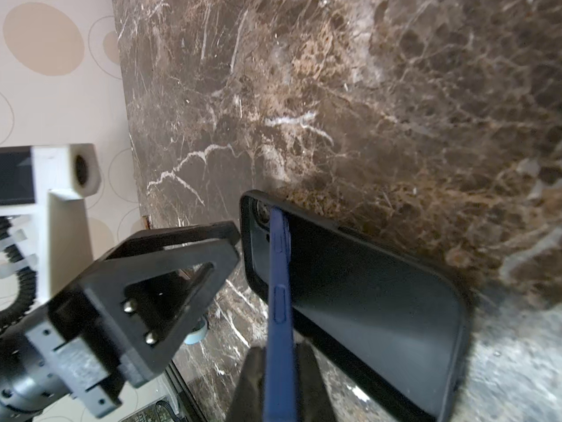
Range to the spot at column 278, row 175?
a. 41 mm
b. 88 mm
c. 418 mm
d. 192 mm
d
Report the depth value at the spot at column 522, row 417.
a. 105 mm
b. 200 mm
a
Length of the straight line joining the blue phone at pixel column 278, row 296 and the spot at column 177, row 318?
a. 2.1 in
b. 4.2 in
b
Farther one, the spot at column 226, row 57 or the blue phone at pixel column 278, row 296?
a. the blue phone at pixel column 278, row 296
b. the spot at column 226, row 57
b
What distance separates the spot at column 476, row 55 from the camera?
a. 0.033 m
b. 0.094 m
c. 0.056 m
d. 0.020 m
b
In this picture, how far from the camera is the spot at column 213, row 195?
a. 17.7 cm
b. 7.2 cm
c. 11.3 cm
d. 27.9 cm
d
